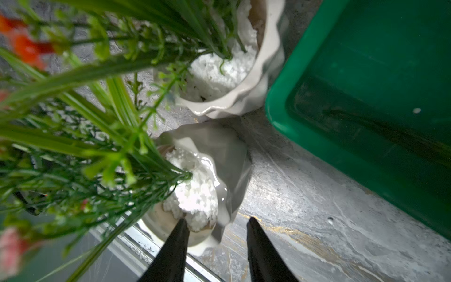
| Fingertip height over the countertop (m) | 0.082 |
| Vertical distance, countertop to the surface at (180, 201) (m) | 0.058 |
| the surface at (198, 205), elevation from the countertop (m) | 0.059 |
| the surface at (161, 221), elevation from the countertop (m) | 0.069 |
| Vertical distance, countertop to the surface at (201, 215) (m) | 0.060 |
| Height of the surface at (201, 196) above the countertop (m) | 0.059 |
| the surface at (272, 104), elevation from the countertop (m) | 0.061 |
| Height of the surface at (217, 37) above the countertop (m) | 0.073 |
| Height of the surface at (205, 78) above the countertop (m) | 0.056 |
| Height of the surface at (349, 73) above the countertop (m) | 0.000 |
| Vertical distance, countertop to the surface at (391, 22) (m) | 0.000 |
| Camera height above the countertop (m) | 0.166 |
